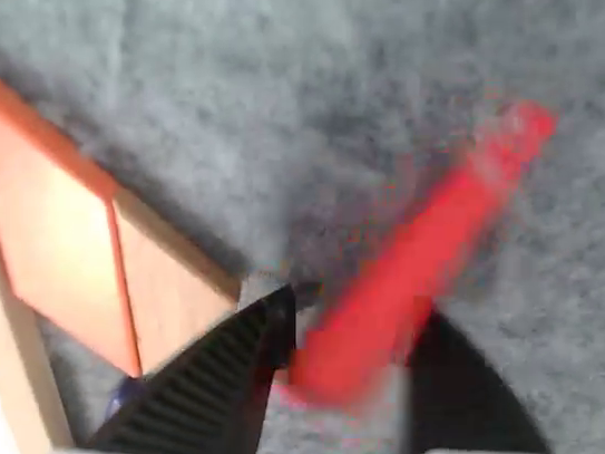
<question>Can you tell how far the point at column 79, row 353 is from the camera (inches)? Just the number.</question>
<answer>5.3</answer>
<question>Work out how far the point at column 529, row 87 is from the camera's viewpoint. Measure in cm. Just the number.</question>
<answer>9.1</answer>
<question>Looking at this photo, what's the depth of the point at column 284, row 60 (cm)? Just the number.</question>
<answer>9.3</answer>
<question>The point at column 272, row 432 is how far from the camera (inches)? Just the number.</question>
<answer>5.6</answer>
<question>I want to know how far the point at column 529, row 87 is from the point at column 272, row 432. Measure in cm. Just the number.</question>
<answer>10.9</answer>
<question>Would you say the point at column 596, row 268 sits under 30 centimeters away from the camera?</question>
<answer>Yes.</answer>
